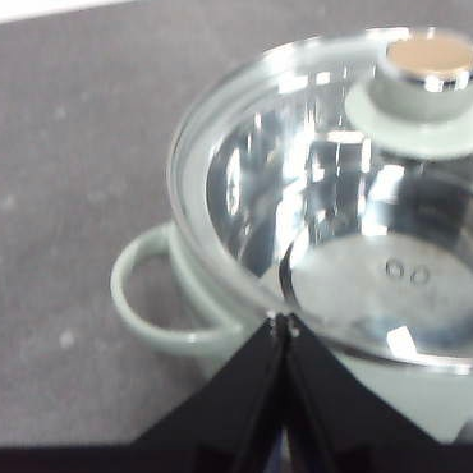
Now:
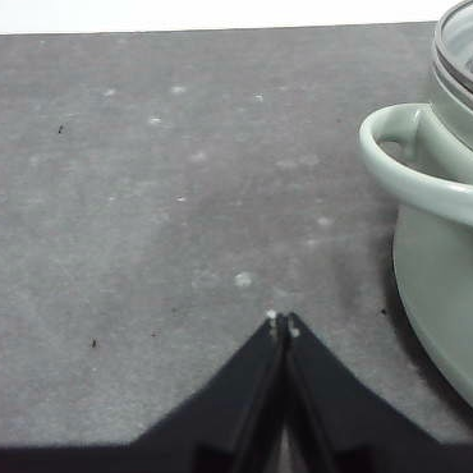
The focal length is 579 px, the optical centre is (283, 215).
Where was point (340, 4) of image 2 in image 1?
out of view
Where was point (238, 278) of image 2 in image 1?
[62, 338]
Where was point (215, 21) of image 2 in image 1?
[2, 12]
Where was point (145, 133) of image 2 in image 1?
out of view
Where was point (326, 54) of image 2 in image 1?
[124, 43]
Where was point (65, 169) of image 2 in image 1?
out of view
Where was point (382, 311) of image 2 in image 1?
hidden
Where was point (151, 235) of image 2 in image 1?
out of view
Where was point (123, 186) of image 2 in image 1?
out of view
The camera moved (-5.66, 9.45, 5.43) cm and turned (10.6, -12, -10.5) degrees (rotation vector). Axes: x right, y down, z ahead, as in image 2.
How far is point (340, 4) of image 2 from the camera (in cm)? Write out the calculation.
Same point in image 1: out of view, so can't triangulate
Depth by eye ≈ 73.0 cm
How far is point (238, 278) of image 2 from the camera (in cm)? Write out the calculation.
Same point in image 1: (62, 338)
Lens distortion: small
With the camera's turn undone = (62, 338) rotated by (-10.6, 12, 10.5) degrees = (157, 412)
Shift in y = 412 − 278 = 134 px
Pixels from centre = 412 − 215 = 197 px
Depth = (focal length × move down − pixels from centre × move ahead) ÷ shift = (579 × 9.45 − 197 × 5.43) ÷ 134 = (5471.55 − 1069.71) ÷ 134 = 4401.84 ÷ 134 = 32.8 cm
